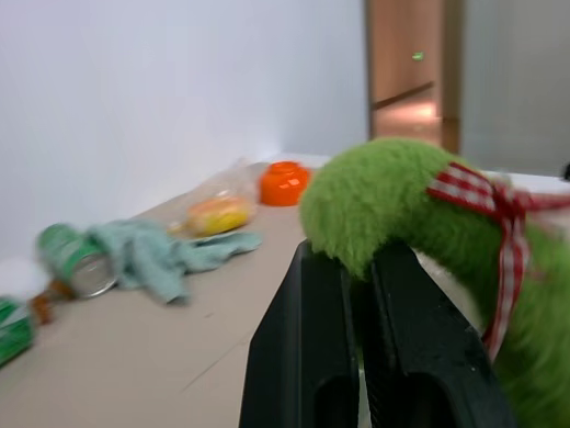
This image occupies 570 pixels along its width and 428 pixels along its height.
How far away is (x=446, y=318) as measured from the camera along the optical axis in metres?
0.063

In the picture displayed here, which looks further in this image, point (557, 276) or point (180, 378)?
point (180, 378)

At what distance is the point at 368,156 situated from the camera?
0.276 feet

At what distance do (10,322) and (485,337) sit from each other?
1.446 ft

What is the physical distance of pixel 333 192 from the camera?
8.2 centimetres

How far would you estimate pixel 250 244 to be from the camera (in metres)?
0.573

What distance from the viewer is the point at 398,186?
8.2cm

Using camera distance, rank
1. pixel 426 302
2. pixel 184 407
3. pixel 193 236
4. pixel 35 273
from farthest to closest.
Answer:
pixel 193 236
pixel 35 273
pixel 184 407
pixel 426 302

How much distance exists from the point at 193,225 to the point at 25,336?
25.1 centimetres

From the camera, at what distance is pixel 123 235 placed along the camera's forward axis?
0.542 metres

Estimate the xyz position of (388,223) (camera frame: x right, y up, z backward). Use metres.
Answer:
(0.020, -0.002, -0.082)

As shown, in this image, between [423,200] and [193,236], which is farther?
[193,236]

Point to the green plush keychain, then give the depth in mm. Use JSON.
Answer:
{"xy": [482, 274], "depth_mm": 81}

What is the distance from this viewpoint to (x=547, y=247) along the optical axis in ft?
0.254

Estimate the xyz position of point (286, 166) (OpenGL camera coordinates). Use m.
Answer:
(0.004, 0.082, -0.745)

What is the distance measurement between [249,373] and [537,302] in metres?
0.055

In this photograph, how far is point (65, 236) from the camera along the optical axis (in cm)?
54.7
